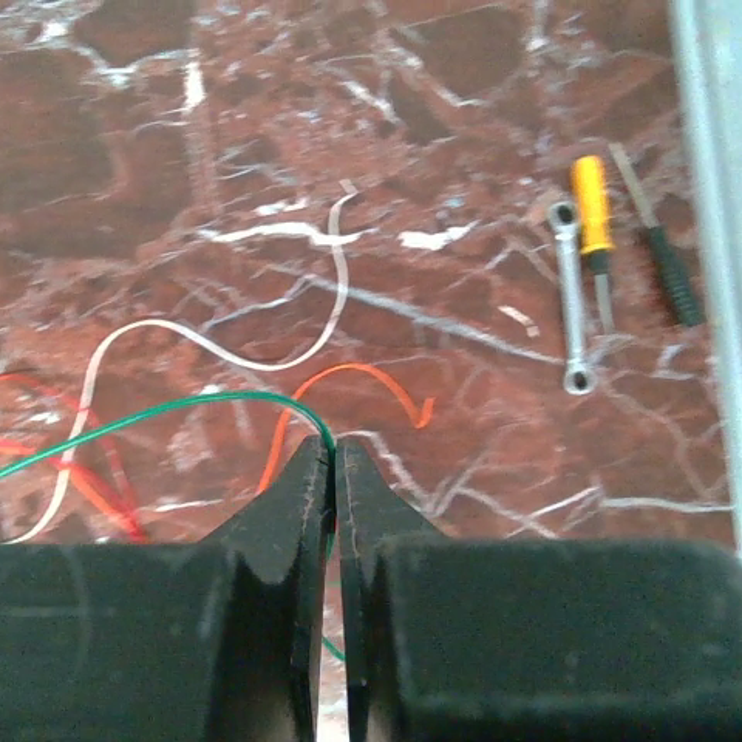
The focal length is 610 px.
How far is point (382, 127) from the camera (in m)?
0.444
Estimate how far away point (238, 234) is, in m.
0.429
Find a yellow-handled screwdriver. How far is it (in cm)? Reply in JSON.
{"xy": [586, 173], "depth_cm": 42.5}
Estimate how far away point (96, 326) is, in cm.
41.6
